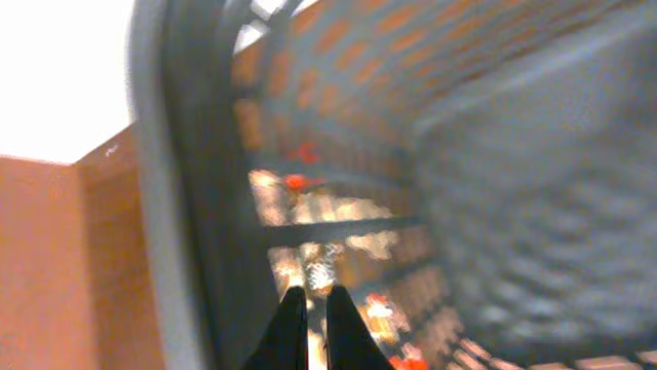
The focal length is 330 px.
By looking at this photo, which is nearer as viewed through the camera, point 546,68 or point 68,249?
point 546,68

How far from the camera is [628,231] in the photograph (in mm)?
247

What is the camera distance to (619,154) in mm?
253

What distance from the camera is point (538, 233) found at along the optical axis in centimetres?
27.4

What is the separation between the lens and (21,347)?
50.2 cm

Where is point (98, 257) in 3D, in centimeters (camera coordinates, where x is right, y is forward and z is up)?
(-43.5, 61.9, -13.4)

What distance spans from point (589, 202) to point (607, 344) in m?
0.107

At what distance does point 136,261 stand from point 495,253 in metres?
0.554

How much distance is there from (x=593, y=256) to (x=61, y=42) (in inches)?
23.64

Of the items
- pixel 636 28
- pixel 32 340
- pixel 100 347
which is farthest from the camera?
pixel 100 347

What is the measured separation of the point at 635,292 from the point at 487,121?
16.9cm

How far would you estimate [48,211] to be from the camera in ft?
1.972

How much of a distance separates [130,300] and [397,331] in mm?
473

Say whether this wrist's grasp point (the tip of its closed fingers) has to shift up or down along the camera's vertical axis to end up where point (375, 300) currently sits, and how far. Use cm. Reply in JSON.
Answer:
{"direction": "down", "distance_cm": 7.9}

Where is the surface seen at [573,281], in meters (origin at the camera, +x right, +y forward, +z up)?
(0.192, 0.261, -0.075)

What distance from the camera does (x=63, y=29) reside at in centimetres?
38.7

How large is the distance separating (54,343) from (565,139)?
75.7 centimetres

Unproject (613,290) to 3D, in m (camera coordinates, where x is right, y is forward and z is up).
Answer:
(0.214, 0.249, -0.079)

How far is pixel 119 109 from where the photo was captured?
55.3 centimetres

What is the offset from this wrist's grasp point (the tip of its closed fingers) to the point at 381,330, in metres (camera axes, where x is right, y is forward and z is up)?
(0.051, 0.228, -0.106)

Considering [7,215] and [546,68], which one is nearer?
[546,68]

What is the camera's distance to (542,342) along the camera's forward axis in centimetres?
27.1

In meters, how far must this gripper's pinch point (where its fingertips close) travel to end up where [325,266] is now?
0.234

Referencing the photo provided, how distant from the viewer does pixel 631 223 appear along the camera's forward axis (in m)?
0.247

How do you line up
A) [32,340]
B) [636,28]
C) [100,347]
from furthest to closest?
[100,347], [32,340], [636,28]

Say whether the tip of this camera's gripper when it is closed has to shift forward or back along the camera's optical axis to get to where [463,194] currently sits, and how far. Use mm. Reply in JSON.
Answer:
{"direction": "forward", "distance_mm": 207}

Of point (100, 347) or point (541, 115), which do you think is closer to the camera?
point (541, 115)
